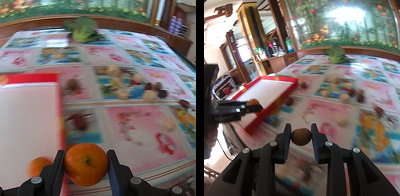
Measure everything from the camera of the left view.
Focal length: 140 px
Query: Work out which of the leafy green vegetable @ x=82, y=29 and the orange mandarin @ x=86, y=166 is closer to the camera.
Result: Going with the orange mandarin.
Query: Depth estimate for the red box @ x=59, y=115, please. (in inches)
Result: That's 7.7in.
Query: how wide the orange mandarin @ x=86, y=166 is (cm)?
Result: roughly 3.3cm
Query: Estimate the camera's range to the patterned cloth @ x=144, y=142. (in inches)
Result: The depth is 8.1in.
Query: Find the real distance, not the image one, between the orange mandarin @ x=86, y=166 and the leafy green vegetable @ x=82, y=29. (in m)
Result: About 0.476m, straight-line.
